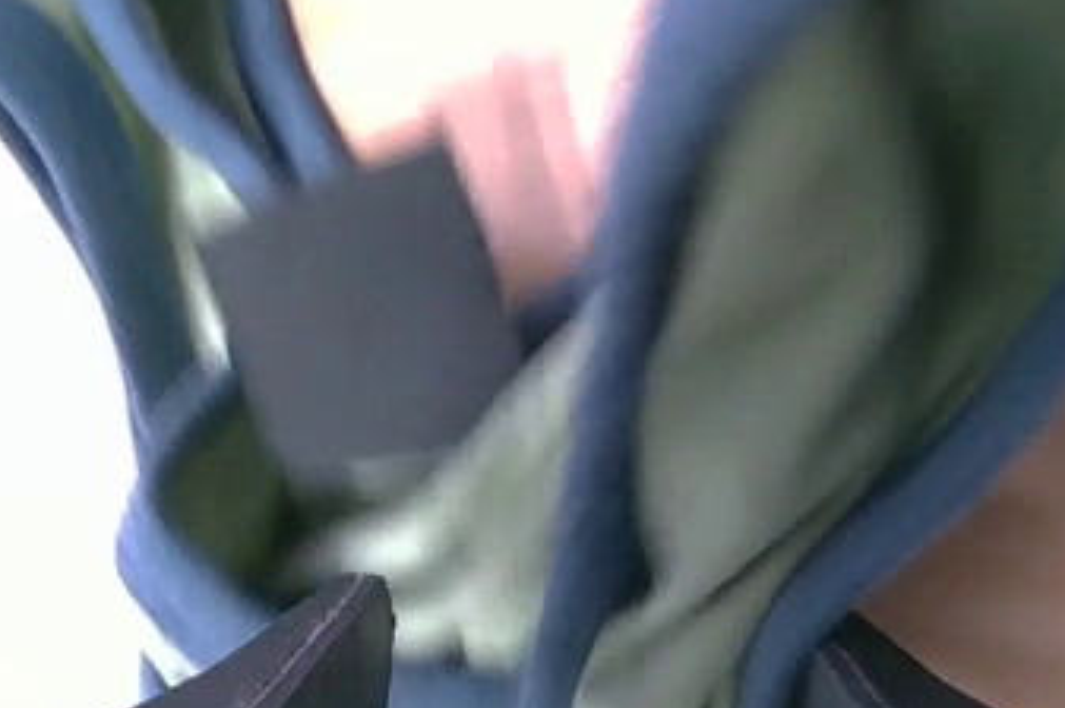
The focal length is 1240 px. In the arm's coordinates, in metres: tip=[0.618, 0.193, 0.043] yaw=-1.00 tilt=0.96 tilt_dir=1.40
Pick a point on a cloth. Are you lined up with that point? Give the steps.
Cloth: at (927, 36)
Spot straight below the gripper: (684, 553)
Error right in the image ≈ 0.037 m
Error up in the image ≈ 0.063 m
Image right, in the arm's axes = (cos(yaw), sin(yaw)) = (cos(-1.00), sin(-1.00)) = (0.540, -0.841)
Image up, in the arm's axes = (-sin(yaw), cos(yaw)) = (0.841, 0.540)
Move = error right × image right + error up × image up = 0.037 × (0.540, -0.841) + 0.063 × (0.841, 0.540) = (0.073, 0.003) m
Goal = tip + move = (0.618, 0.193) + (0.073, 0.003) = (0.691, 0.196) m
Distance to move = √(0.073² + 0.003²) = 0.073 m
Lined up (within 0.02 m)? 0.073 ≥ 0.02, so no
